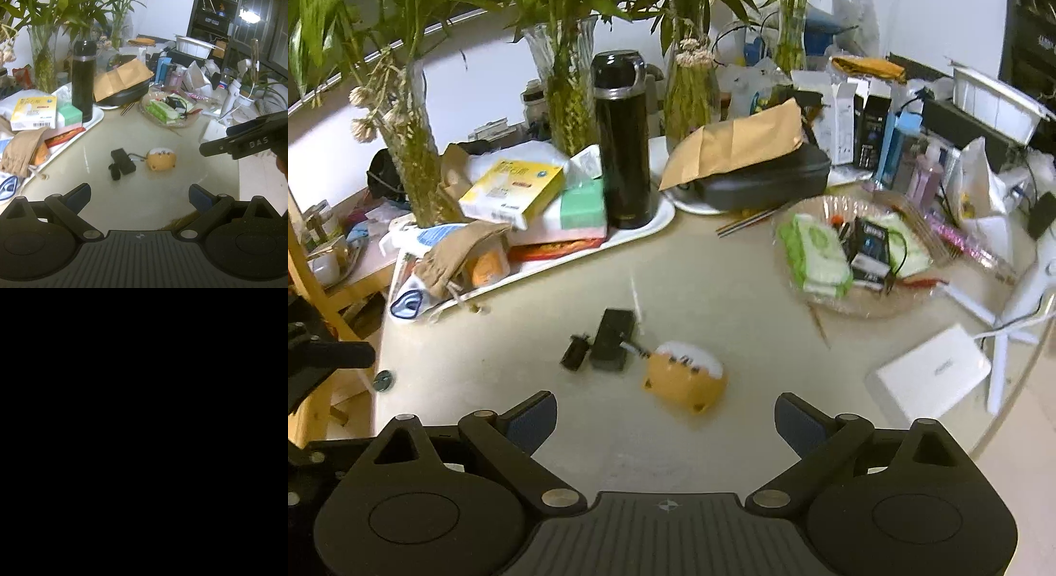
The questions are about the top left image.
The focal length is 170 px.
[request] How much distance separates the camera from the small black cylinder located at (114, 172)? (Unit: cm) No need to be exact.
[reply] about 34 centimeters
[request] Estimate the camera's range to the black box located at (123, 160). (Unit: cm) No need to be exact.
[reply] about 37 centimeters
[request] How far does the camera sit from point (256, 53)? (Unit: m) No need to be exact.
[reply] about 0.40 meters
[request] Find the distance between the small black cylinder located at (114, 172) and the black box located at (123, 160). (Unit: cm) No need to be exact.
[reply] about 4 centimeters
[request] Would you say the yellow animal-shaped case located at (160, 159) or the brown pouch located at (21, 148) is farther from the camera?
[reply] the yellow animal-shaped case
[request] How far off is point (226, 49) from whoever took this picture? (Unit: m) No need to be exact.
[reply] about 1.10 meters
